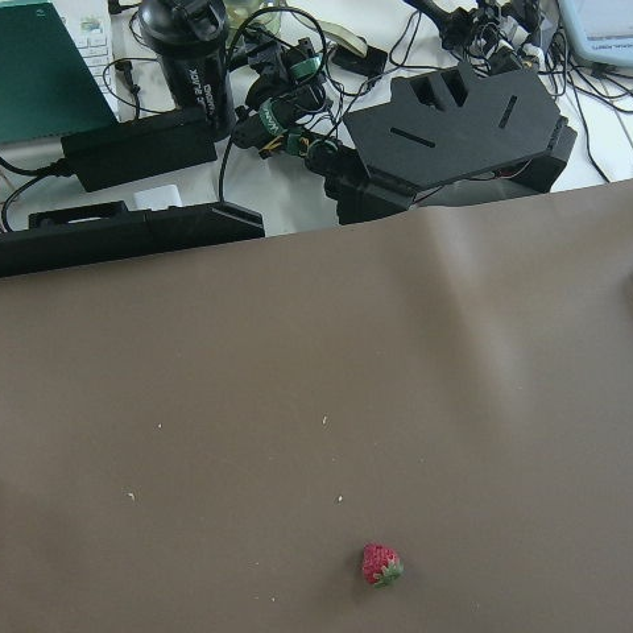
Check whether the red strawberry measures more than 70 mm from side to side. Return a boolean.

false

